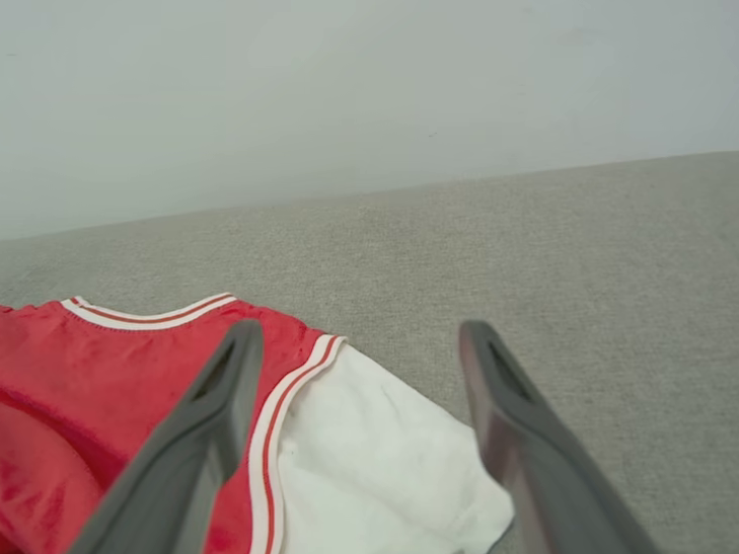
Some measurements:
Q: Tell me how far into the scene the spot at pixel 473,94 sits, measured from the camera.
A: 58.2 centimetres
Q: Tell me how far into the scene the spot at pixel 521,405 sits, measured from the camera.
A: 8.4 centimetres
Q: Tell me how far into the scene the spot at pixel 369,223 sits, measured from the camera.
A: 41.1 centimetres
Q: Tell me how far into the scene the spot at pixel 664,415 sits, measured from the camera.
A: 22.8 centimetres
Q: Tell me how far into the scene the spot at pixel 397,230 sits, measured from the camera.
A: 39.0 centimetres
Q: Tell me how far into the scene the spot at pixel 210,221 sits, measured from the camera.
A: 47.9 centimetres
